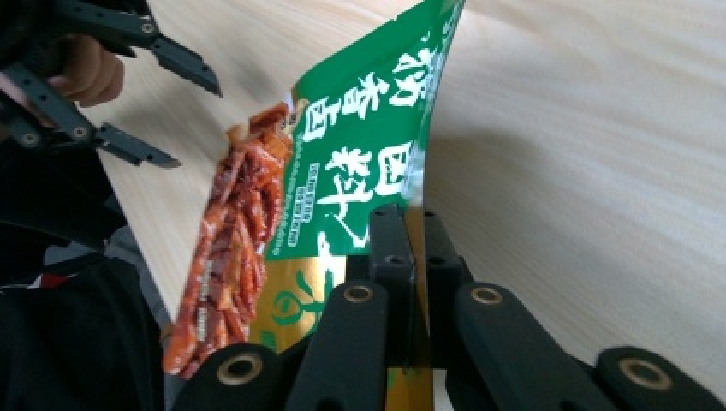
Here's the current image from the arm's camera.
Comparing pixel column 389, row 233 and pixel column 528, row 67, the more distant object is pixel column 528, row 67.
Of pixel column 327, row 201 and pixel column 279, row 79, the camera is closer to pixel column 327, row 201.
Looking through the camera, pixel column 574, row 185 is about six inches away.
Of pixel column 644, row 333 and pixel column 182, row 355, the camera is closer to pixel column 644, row 333.
